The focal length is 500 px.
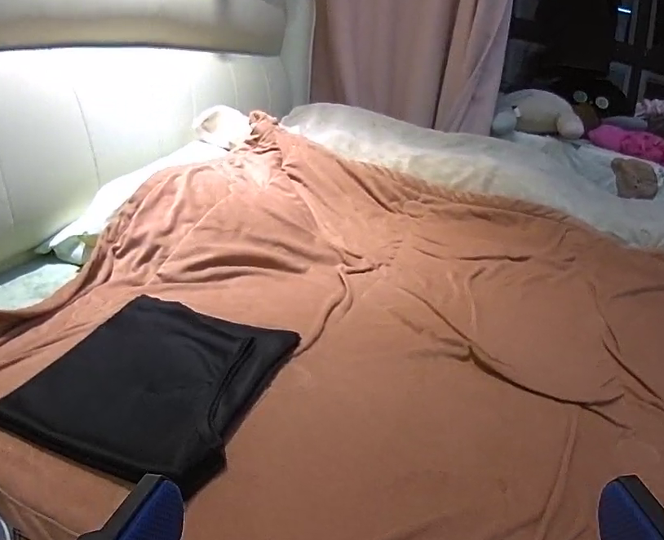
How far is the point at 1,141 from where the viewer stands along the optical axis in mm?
671

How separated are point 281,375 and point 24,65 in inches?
27.98

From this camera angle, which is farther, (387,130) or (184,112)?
(387,130)

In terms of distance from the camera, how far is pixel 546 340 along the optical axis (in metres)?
0.64

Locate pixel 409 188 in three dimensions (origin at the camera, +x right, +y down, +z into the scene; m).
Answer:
(0.177, -0.193, 1.158)

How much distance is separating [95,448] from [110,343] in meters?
0.20

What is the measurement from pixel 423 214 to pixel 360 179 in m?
0.17

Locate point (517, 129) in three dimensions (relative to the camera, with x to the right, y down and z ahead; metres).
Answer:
(0.639, -0.511, 1.644)

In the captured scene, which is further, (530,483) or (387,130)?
(387,130)

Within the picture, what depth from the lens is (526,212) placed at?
1.09 m

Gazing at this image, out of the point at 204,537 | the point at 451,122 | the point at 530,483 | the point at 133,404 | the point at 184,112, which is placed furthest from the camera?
the point at 451,122

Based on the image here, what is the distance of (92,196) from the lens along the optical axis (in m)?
0.88

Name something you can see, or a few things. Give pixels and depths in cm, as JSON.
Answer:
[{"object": "folded black garment", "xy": [143, 390], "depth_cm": 46.3}]

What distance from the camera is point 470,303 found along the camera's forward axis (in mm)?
745

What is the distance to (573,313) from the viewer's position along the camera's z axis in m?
0.74

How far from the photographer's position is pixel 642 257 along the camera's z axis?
98.8 centimetres

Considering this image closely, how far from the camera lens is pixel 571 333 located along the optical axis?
670 millimetres

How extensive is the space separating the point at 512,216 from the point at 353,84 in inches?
34.70
